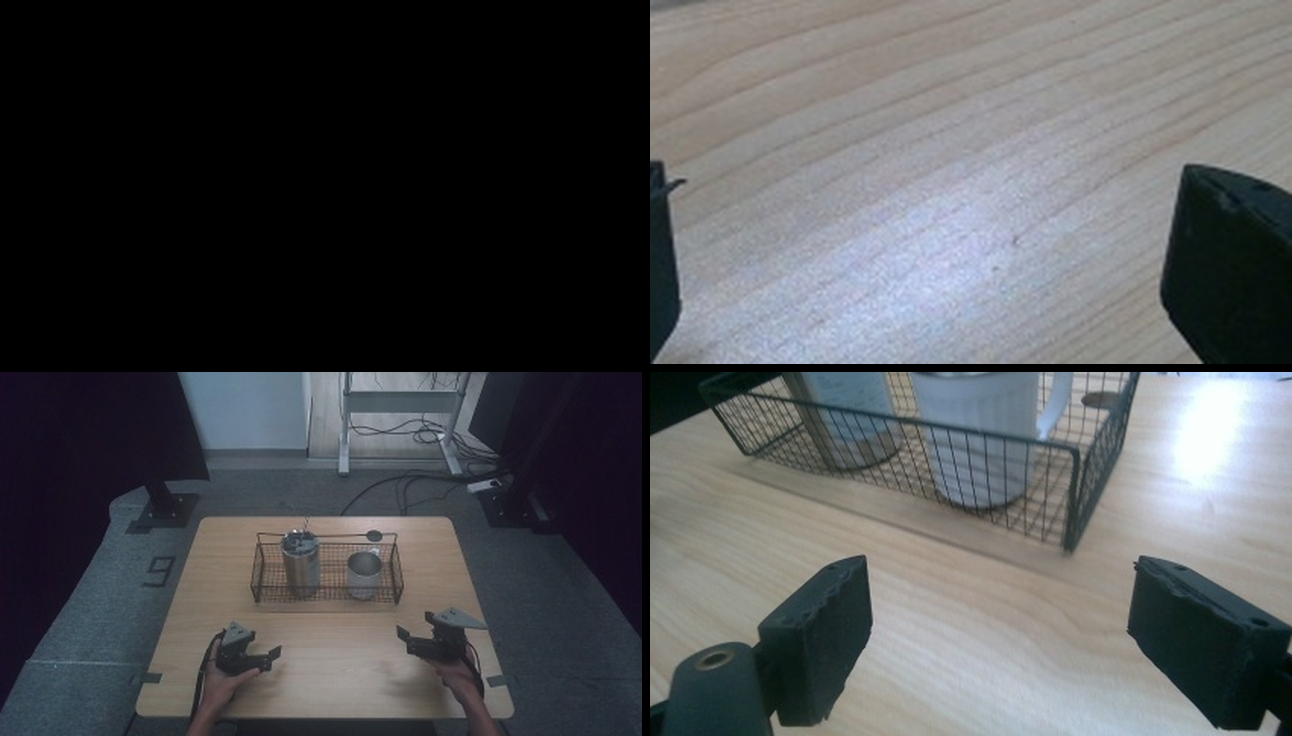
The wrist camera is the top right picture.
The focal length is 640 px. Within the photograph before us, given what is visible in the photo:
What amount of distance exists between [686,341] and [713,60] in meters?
0.073

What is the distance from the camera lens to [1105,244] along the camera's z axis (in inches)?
6.12

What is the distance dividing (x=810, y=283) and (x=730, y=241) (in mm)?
19

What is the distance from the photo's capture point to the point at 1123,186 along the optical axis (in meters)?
0.169

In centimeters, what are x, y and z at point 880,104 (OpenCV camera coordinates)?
(-2.3, -2.0, 16.0)

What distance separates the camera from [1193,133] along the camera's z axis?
188 mm

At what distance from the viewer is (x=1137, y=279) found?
0.499 feet

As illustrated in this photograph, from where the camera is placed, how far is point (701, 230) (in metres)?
0.125

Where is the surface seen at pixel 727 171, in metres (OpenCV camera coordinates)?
(-0.054, -0.002, 0.135)

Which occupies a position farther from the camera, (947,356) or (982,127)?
(982,127)

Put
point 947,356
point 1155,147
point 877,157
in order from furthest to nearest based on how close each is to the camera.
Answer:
point 1155,147 → point 877,157 → point 947,356

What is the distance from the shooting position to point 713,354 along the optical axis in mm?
112

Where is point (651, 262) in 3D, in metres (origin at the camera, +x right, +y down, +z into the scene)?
(-0.046, 0.012, 0.086)

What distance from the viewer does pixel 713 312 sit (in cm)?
11.6

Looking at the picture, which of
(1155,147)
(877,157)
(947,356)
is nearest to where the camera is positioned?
(947,356)

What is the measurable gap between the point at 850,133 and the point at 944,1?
6.1cm

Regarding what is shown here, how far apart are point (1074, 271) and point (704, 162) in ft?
0.283

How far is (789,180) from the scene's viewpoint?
0.139m

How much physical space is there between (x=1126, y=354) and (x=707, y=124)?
10.6 cm

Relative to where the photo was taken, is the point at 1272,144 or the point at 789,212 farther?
the point at 1272,144

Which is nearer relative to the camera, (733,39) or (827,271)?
(827,271)

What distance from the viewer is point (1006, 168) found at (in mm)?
160

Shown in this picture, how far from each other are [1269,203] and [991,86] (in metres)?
0.098
